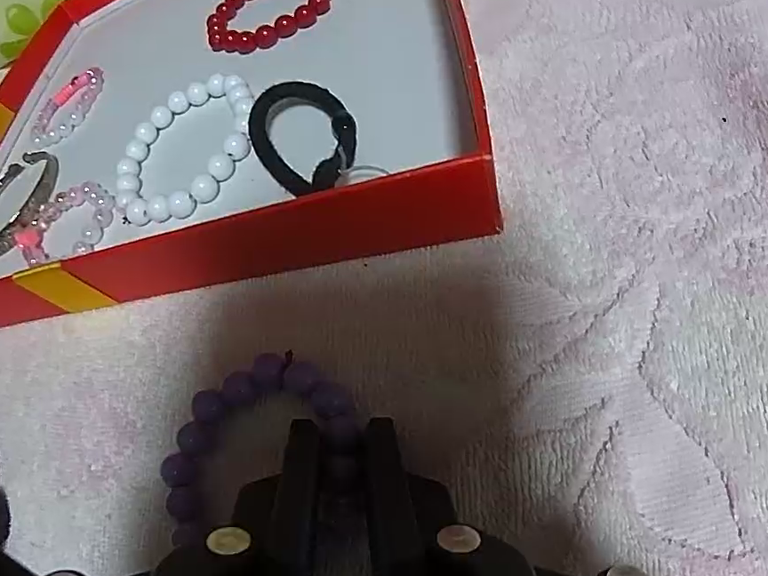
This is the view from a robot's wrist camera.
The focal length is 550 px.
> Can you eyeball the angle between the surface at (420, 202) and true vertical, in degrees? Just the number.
1
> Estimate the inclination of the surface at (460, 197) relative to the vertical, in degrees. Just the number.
2
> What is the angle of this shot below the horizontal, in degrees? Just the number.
56
